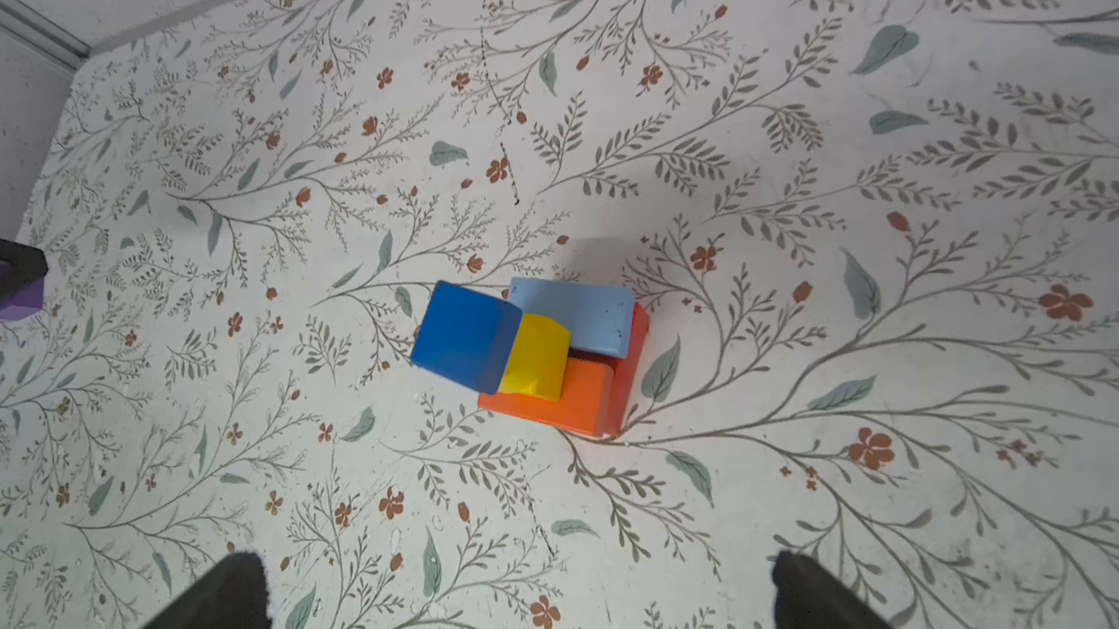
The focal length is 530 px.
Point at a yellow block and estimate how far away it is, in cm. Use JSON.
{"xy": [539, 352], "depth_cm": 21.5}
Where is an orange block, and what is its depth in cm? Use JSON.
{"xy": [576, 412], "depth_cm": 23.3}
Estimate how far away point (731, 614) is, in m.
0.227
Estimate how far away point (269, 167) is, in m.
0.447
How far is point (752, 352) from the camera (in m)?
0.253
